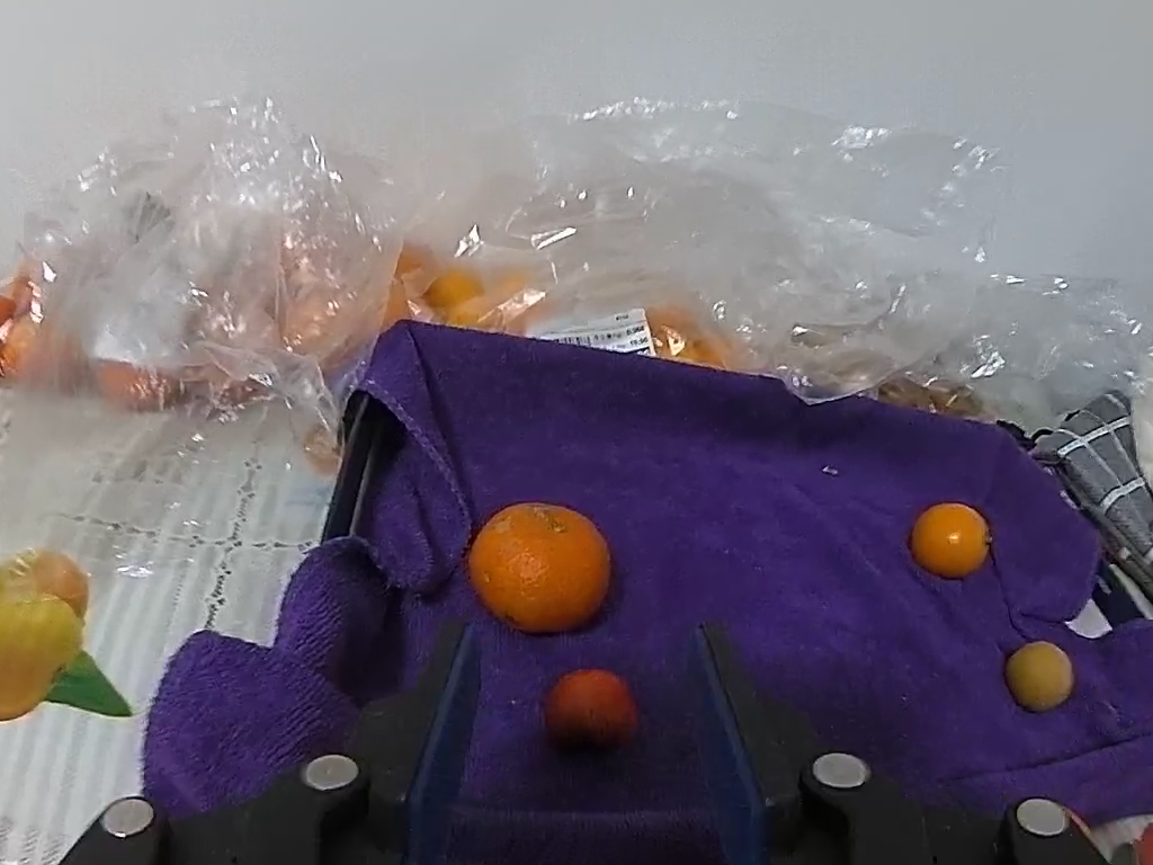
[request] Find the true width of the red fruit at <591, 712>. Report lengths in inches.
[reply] approx. 0.9 in
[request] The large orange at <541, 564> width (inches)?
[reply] approx. 1.6 in
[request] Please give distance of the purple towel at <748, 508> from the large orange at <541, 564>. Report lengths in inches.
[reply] approx. 4.6 in
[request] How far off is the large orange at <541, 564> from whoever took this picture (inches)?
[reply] approx. 7.5 in
